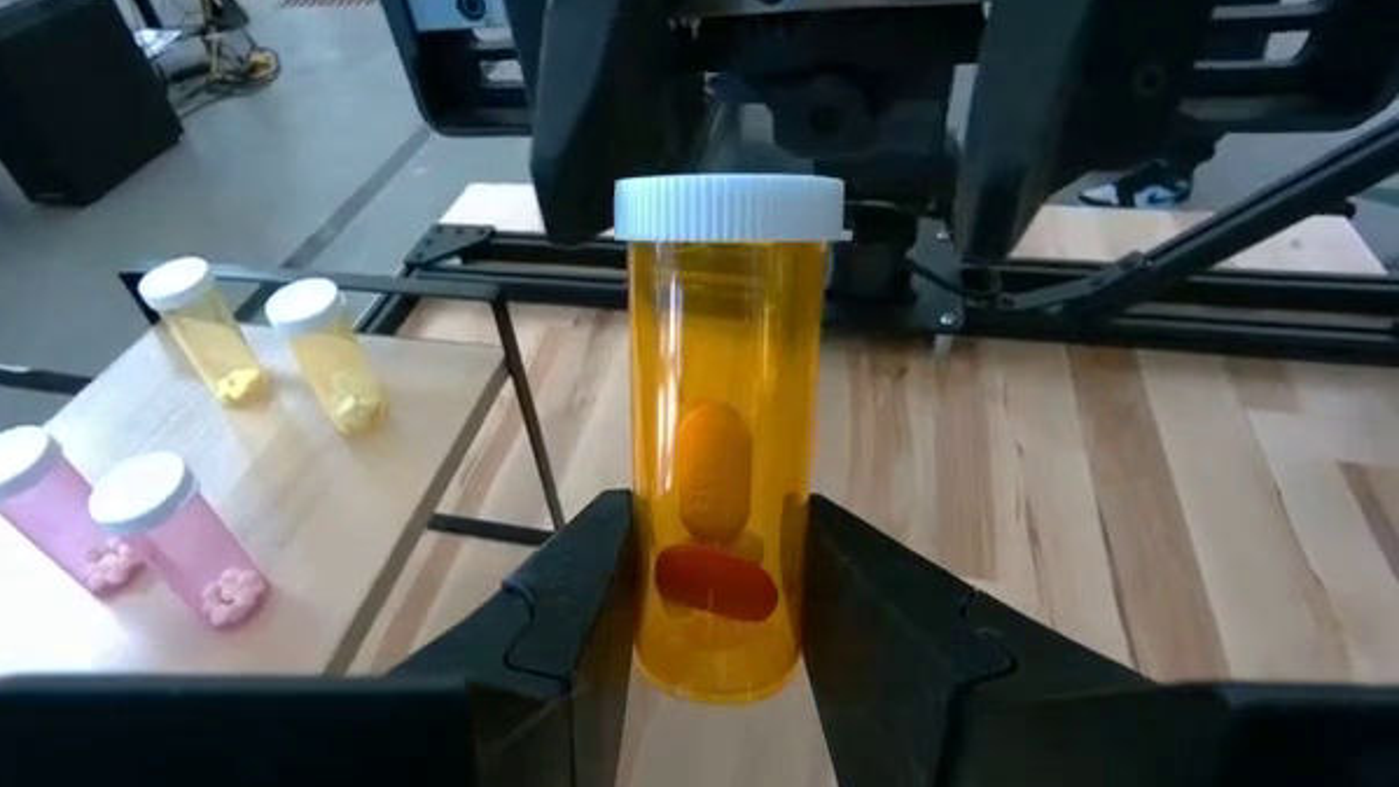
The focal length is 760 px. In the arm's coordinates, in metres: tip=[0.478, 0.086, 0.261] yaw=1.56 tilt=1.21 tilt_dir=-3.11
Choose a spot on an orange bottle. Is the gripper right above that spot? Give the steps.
Orange bottle: pixel (720, 440)
Spot straight below the gripper: (726, 530)
Offset right in the image ~ 0.000 m
Offset up in the image ~ -0.005 m (measured parallel to the ground, though from here the point appears above the landing spot)
Image right, in the arm's axes = (cos(yaw), sin(yaw)) = (cos(1.56), sin(1.56)) = (0.011, 1.000)
Image up, in the arm's axes = (-sin(yaw), cos(yaw)) = (-1.000, 0.011)
Move = offset right * image right + offset up * image up = 0.000 * (0.011, 1.000) + (-0.005) * (-1.000, 0.011) = (0.005, 0.000) m
New position = tip + move = (0.478, 0.086) + (0.005, 0.000) = (0.483, 0.086) m
Length of the move = sqrt(0.005**2 + 0.000**2) = 0.005 m
Lined up (within 0.02 m)? 0.005 < 0.02, so yes
